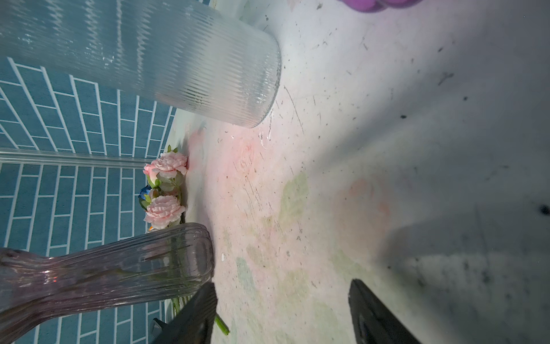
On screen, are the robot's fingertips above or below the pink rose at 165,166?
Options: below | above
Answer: below
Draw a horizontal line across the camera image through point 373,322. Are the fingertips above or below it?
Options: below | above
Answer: above
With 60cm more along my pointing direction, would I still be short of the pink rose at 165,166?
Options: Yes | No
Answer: No
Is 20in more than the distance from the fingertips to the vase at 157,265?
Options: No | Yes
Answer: Yes
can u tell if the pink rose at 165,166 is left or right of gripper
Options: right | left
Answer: left
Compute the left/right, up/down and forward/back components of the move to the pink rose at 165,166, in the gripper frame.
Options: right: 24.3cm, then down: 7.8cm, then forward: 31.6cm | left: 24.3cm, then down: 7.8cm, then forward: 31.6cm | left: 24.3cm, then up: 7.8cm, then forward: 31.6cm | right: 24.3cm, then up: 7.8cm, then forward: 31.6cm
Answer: left: 24.3cm, then down: 7.8cm, then forward: 31.6cm
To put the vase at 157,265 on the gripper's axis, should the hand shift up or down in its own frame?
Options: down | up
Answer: down
